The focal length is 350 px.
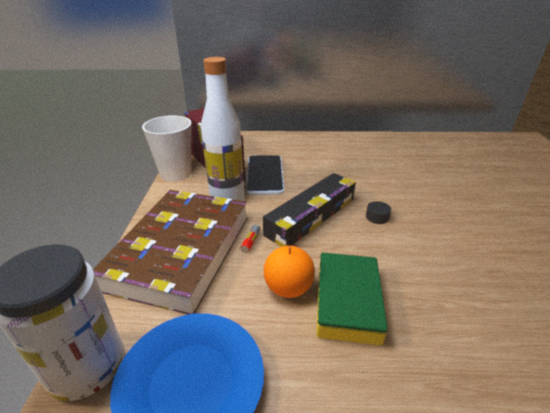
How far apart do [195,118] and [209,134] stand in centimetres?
17.8

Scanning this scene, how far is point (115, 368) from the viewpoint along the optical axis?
1.130 feet

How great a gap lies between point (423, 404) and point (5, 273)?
1.257 ft

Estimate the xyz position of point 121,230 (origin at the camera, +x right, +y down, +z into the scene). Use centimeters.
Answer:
(-83.8, 13.2, 189.1)

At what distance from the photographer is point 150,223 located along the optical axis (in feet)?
1.65

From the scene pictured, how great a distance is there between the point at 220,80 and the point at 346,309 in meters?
0.34

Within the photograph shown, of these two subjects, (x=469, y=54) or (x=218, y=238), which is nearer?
(x=218, y=238)

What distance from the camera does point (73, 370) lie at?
0.30 m

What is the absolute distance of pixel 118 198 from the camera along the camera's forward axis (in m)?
2.15

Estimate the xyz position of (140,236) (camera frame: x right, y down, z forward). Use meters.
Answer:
(-0.185, 0.041, 0.479)

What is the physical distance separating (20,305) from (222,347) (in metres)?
0.19

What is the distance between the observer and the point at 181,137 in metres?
0.61

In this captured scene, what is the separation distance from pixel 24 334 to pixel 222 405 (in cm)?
17.7

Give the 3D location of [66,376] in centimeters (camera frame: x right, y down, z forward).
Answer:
(-18.3, 14.9, 30.4)

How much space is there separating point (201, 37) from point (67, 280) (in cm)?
72.8

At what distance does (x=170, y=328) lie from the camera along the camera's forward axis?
1.251 ft

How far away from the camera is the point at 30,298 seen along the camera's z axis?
10.17 inches

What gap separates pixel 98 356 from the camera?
12.49 inches

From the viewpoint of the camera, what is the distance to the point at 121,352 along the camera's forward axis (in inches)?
13.96
